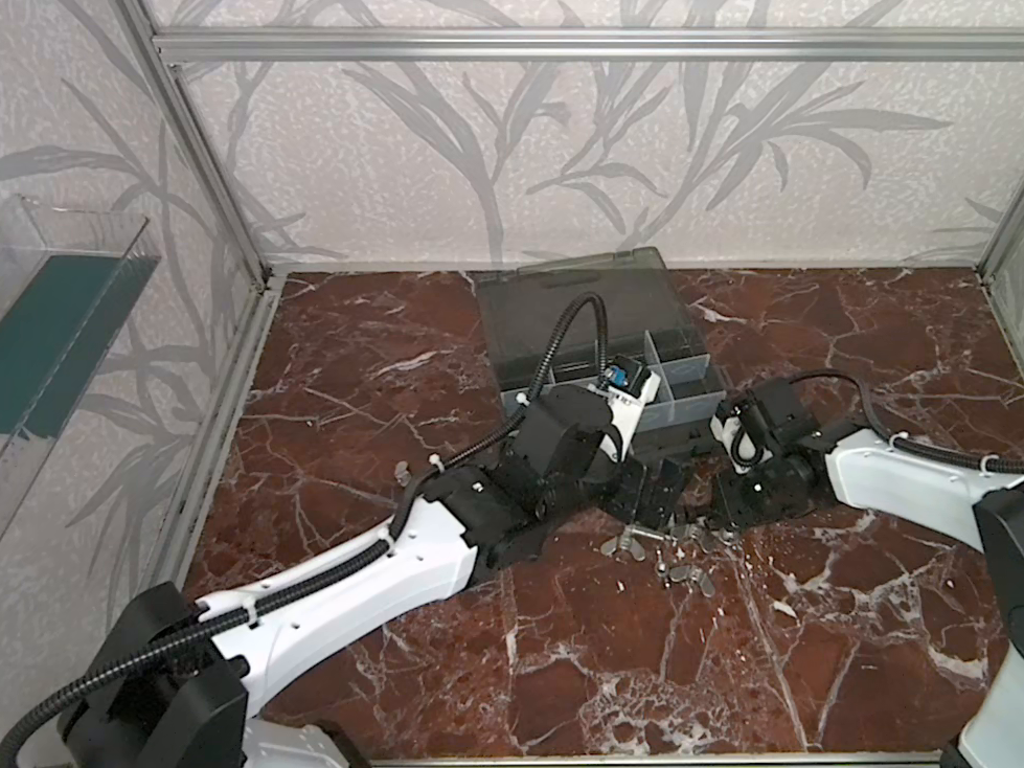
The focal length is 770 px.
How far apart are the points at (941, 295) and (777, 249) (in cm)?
26.4
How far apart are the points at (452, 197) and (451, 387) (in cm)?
30.0
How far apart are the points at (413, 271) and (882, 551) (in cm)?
79.8
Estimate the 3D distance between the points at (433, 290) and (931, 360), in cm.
76.6
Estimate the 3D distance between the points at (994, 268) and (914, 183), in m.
0.219
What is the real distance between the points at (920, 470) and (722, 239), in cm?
69.9
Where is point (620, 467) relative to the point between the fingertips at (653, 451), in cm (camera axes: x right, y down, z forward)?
-3.7, 0.0, -9.5
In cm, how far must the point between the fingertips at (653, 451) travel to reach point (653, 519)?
10.3
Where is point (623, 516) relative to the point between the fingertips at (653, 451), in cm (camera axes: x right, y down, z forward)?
-3.5, 4.6, -9.4
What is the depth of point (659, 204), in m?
1.196
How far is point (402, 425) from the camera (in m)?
1.055
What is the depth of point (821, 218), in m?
1.226
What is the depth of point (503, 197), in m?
1.184
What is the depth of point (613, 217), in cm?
121.3
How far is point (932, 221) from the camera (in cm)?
122.9
